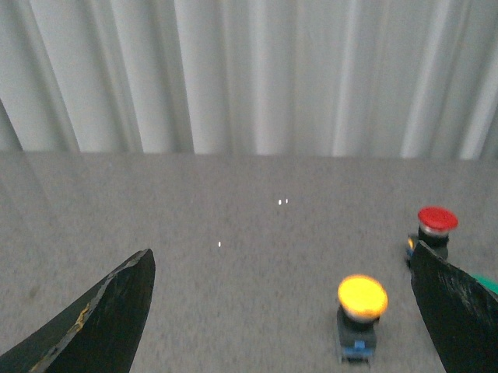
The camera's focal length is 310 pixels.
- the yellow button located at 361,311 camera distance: 24.0 centimeters.
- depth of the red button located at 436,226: 31.8 centimeters.
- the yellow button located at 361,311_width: 3.9 centimeters.
